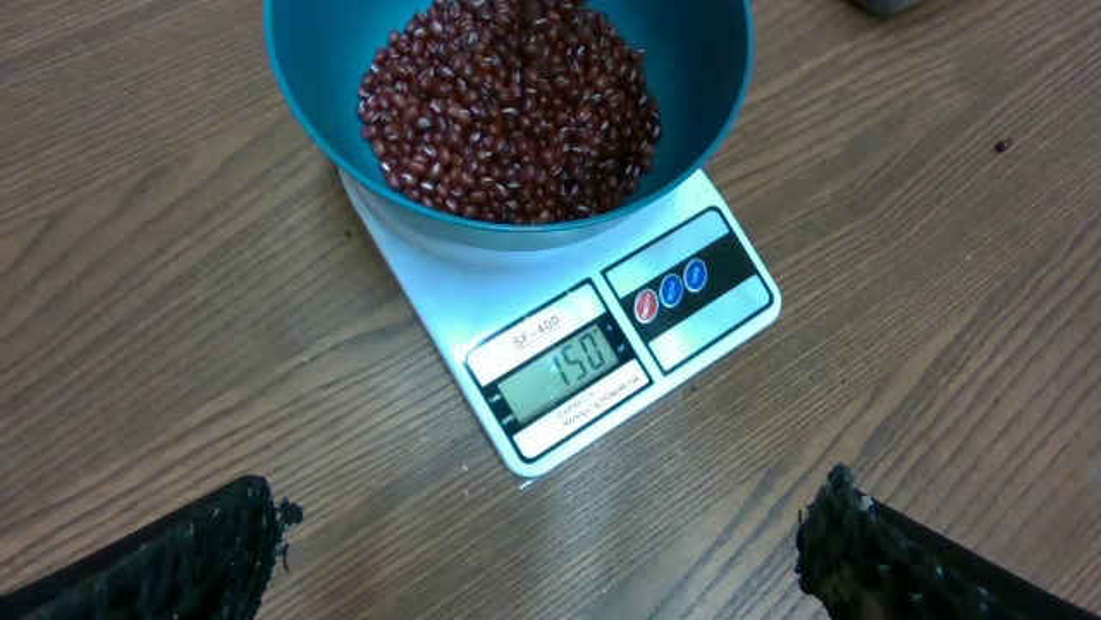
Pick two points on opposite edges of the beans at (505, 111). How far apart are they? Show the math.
Actual size ≈ 12.9 cm
Edges: (356, 111), (659, 111)
Size in pixels = 659 - 356 = 303 px
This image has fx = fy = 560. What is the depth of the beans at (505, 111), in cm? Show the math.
Distance from the camera = focal length · actual size / size in pixels = 560 · 12.9 / 303 = 23.8 cm
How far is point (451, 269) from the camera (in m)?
0.248
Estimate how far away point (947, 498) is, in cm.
26.6
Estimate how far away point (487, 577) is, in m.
0.238
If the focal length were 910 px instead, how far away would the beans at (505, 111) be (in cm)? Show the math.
Distance from the camera = focal length · actual size / size in pixels = 910 · 12.9 / 303 = 38.7 cm
